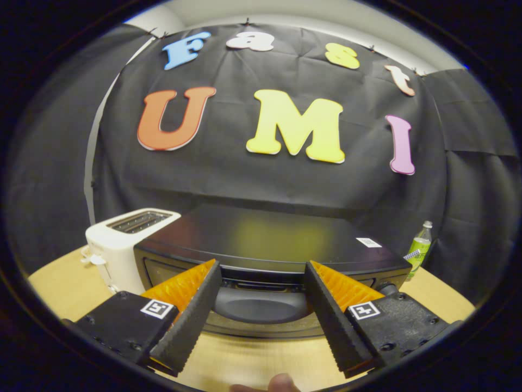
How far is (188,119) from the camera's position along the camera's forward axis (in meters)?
0.523

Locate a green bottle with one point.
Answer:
(422, 247)

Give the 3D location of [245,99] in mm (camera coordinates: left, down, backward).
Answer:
(56, -398, -541)

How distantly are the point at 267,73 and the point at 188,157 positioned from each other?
496 mm

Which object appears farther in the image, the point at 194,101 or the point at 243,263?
the point at 194,101

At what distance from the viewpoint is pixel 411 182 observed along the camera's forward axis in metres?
0.560

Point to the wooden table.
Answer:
(250,359)

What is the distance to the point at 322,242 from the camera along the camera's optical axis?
224 millimetres

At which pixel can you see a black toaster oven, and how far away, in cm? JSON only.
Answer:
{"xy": [266, 233], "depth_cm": 24.3}

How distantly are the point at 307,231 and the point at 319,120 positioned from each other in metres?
0.499

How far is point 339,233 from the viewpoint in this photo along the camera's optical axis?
0.866 ft

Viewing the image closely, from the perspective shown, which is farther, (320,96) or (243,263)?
(320,96)

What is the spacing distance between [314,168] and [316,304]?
0.526m

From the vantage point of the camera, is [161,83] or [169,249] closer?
[169,249]

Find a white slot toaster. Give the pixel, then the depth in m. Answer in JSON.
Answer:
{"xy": [122, 248], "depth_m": 0.168}

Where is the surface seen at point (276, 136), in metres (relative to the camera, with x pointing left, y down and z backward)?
(-0.049, -0.227, -0.556)

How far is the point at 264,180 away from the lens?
56.0 cm

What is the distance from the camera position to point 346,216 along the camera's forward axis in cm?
57.4

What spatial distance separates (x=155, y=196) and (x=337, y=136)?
2.271ft

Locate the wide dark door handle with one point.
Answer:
(261, 306)

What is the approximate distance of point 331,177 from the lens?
0.566 meters

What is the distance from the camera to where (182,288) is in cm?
9.3
